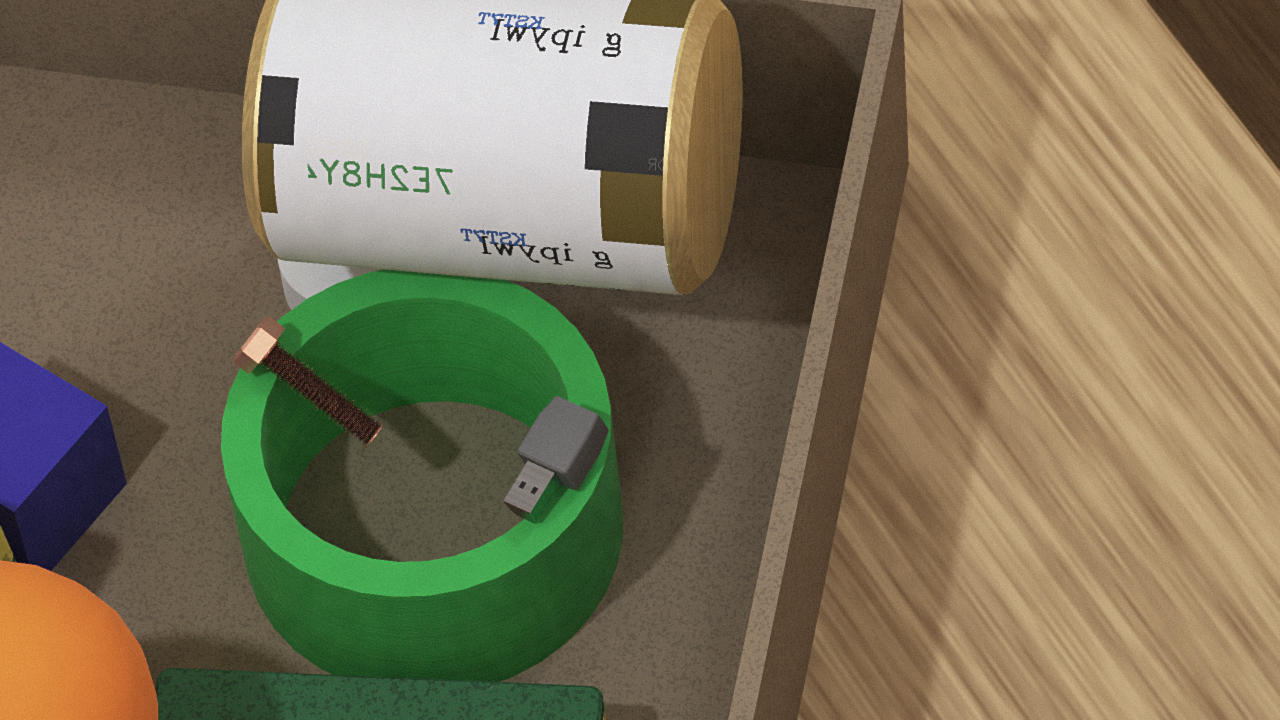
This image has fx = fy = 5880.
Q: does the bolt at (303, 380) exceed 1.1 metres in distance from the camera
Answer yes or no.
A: Yes.
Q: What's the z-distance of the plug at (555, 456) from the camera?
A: That's 1.4 metres.
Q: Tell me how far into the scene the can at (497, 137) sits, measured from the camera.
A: I'd estimate 1.4 metres.
